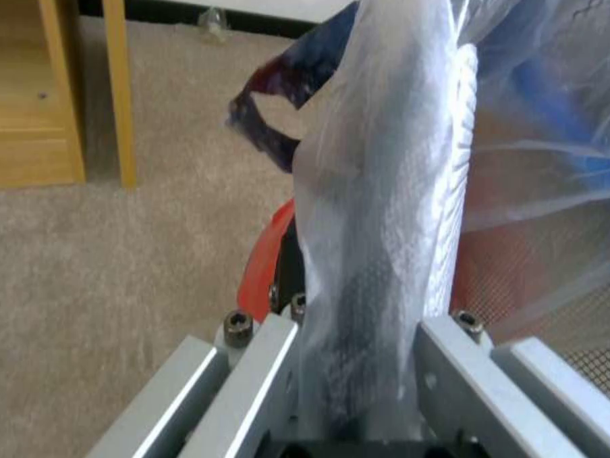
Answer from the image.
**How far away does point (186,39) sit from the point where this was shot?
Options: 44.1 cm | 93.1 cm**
93.1 cm

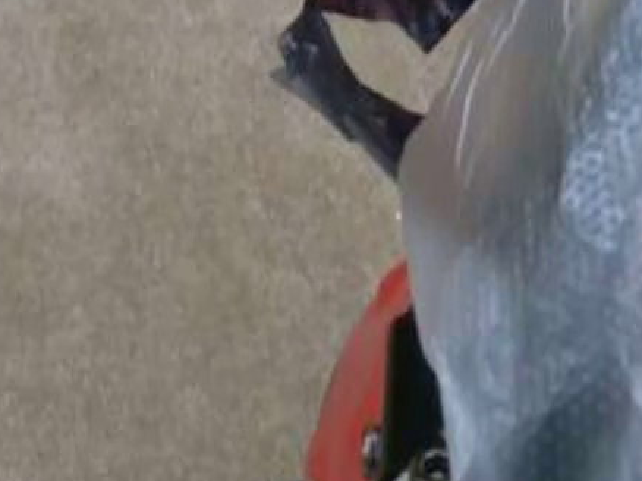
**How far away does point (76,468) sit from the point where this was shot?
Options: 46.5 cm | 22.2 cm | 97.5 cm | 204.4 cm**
46.5 cm

